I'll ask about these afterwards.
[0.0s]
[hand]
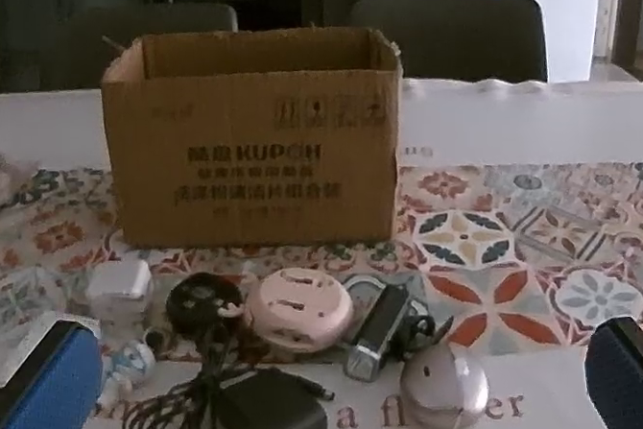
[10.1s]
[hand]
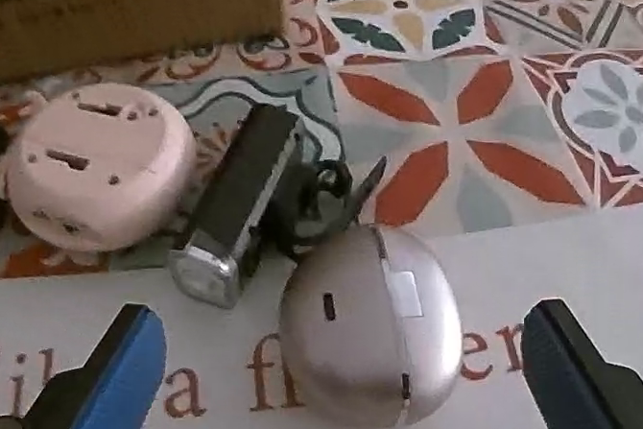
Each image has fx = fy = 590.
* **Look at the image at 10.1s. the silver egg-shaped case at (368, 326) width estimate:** 0.051 meters.
